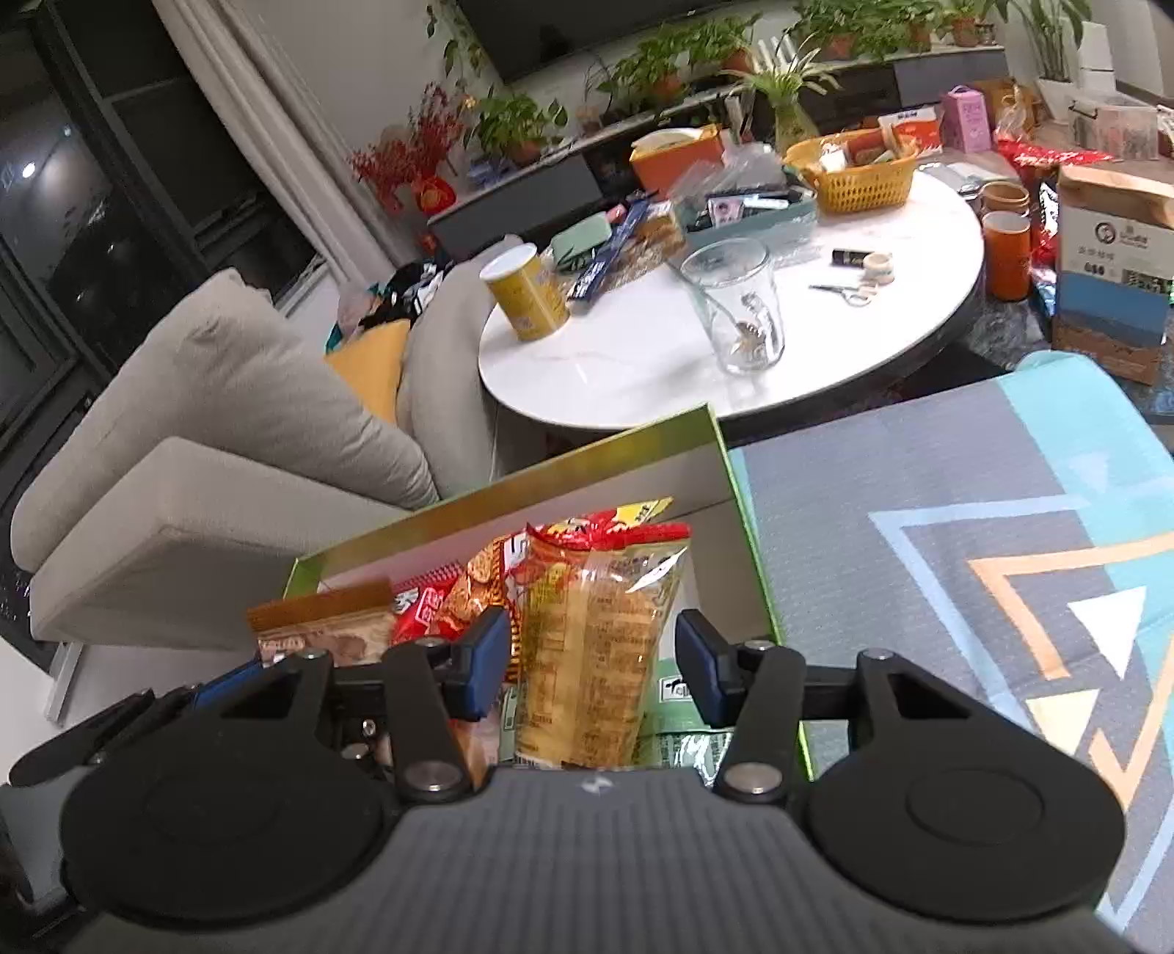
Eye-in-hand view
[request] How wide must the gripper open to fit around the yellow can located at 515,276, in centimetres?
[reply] About 7.7 cm
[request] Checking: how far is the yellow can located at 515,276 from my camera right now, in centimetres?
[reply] About 66.9 cm
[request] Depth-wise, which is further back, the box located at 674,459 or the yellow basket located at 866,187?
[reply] The yellow basket
